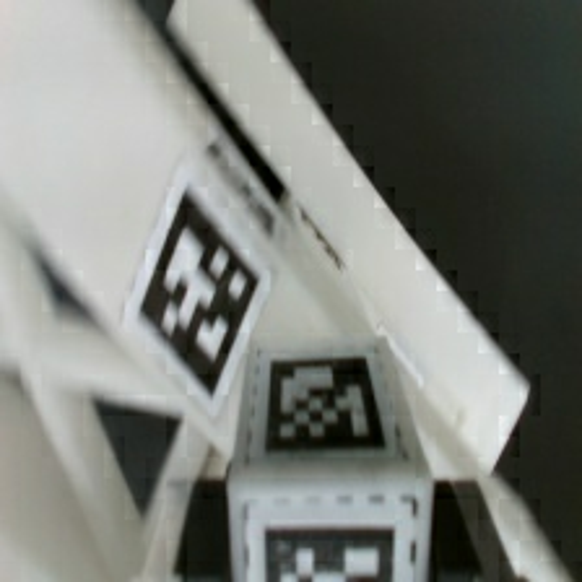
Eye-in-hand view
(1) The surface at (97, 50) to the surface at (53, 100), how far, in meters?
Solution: 0.011 m or so.
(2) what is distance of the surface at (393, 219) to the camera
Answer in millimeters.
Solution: Looks like 165 mm.
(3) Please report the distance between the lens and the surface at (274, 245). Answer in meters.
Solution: Depth: 0.095 m.
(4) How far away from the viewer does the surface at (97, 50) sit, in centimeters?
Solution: It's about 8.5 cm away.
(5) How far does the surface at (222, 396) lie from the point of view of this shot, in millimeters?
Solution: Maybe 98 mm.
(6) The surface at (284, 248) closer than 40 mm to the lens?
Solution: No
